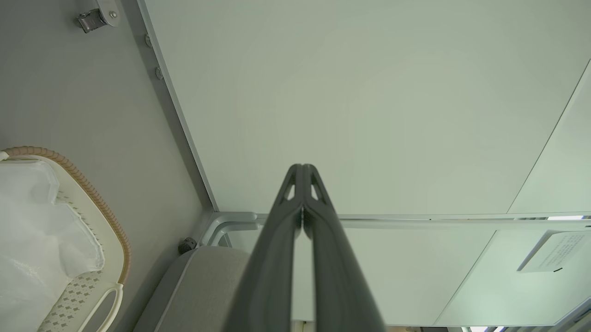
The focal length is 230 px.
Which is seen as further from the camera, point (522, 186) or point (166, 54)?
point (522, 186)

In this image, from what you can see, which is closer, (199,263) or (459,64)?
(459,64)

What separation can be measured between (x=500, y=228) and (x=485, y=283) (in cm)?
42.6

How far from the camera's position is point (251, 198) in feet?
2.873

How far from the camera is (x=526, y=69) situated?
533 mm

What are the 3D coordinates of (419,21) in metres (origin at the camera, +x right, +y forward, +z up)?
(0.285, 0.512, 0.314)

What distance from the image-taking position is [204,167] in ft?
2.655

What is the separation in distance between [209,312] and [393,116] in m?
0.719

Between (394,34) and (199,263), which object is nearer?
(394,34)

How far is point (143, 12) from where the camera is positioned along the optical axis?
558 mm

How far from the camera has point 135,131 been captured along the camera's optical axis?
2.022 ft

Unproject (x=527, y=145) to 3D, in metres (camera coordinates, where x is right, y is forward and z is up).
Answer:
(0.685, 0.645, 0.033)

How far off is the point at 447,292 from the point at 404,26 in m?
1.294

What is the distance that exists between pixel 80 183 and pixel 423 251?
115.8 cm

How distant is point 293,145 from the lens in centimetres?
73.5

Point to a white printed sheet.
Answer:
(551,251)

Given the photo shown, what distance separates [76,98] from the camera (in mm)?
458

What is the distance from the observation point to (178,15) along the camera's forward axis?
554 mm
